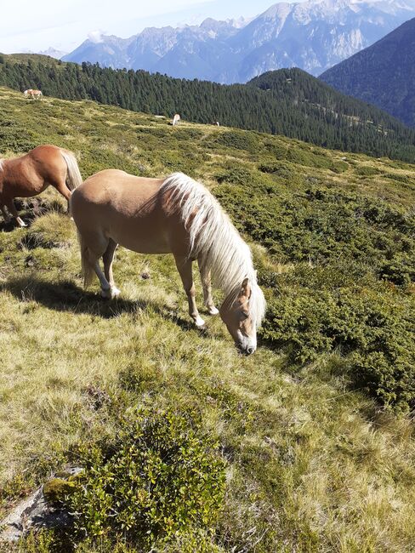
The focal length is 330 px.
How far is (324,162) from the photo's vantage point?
39438 mm

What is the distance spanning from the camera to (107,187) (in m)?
5.23

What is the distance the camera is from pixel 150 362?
4.23 meters

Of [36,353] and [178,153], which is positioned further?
[178,153]

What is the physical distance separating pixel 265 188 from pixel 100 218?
10.4 meters

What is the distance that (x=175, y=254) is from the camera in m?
5.01

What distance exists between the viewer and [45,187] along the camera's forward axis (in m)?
7.92

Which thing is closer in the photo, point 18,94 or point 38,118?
point 38,118

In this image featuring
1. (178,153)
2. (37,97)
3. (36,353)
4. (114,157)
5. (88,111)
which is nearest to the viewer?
(36,353)

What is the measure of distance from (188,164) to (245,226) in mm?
11501

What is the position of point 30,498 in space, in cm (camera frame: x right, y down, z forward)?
(-137, 171, 254)

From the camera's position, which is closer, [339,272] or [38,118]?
[339,272]

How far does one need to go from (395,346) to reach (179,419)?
370 cm

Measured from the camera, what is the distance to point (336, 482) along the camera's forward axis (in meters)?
3.19

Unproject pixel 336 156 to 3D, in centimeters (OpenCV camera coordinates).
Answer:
(1962, -1819, 4997)

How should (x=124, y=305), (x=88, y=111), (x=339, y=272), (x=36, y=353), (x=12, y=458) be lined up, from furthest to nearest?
1. (x=88, y=111)
2. (x=339, y=272)
3. (x=124, y=305)
4. (x=36, y=353)
5. (x=12, y=458)

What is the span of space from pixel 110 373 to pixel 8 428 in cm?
112

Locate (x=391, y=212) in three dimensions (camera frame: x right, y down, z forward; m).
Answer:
(5.91, -2.06, 10.54)

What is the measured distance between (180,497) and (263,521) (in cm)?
75

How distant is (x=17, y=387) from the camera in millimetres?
3635

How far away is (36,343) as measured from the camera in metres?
4.46

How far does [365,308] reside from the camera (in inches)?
232

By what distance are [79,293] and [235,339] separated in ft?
10.5
